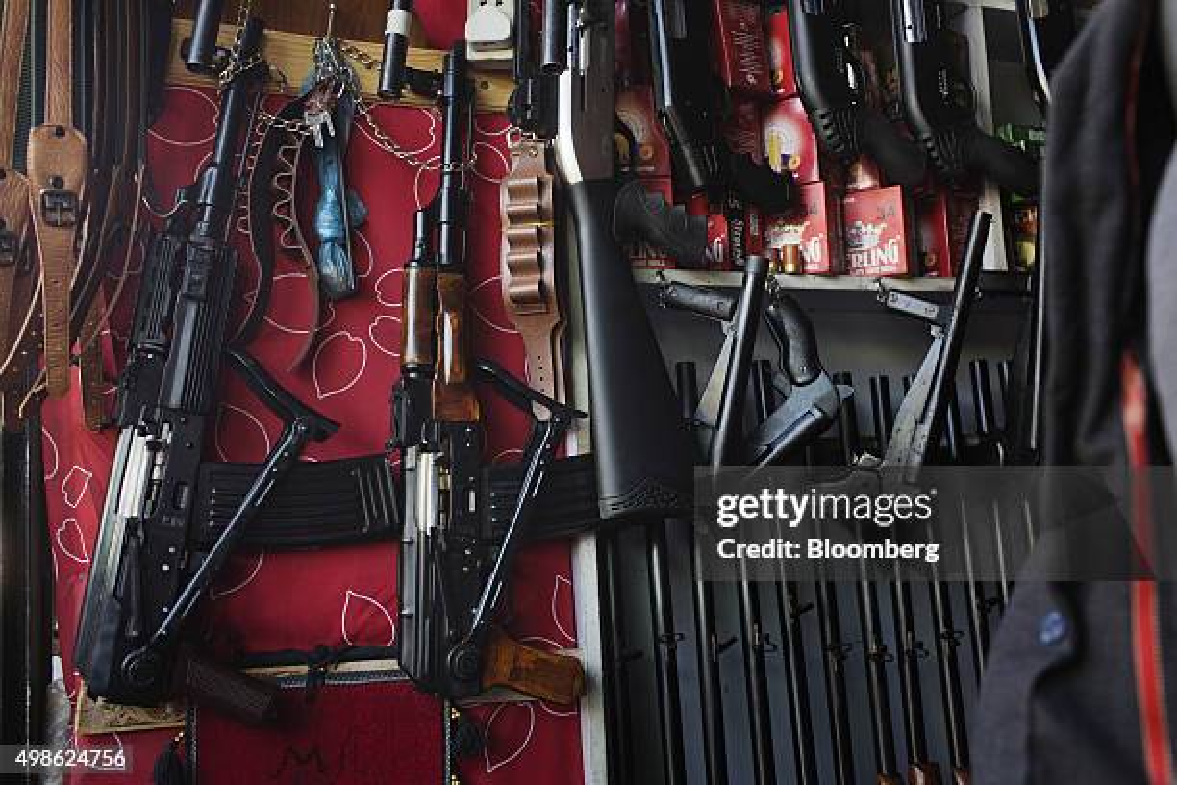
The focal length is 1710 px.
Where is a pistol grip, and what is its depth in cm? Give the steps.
Location: (531, 670)
Opposite edges: (483, 653), (583, 689)
Size in pixels = √((583 − 483)² + (689 − 653)²) = 106 px
Actual size ≈ 10.1 cm
Depth = focal length × actual size ÷ size in pixels = 1710 × 10.1 ÷ 106 = 162.9 cm
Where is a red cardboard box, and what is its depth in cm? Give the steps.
Location: (812, 229)
Opposite edges: (810, 183), (812, 274)
Size in pixels = √((812 − 810)² + (274 − 183)²) = 91 px
Actual size ≈ 9.7 cm
Depth = focal length × actual size ÷ size in pixels = 1710 × 9.7 ÷ 91 = 182.3 cm
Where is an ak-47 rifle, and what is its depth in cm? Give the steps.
Location: (174, 439)
Opposite edges: (145, 699), (249, 24)
Size in pixels = √((249 − 145)² + (699 − 24)²) = 683 px
Actual size ≈ 62.9 cm
Depth = focal length × actual size ÷ size in pixels = 1710 × 62.9 ÷ 683 = 157.5 cm
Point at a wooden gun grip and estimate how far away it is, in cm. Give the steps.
Location: (452, 354)
Opposite edges: (449, 274), (456, 422)
Size in pixels = √((456 − 449)² + (422 − 274)²) = 148 px
Actual size ≈ 14.5 cm
Depth = focal length × actual size ÷ size in pixels = 1710 × 14.5 ÷ 148 = 167.5 cm
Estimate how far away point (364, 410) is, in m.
1.68
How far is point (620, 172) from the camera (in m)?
1.76
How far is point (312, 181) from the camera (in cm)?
171.5
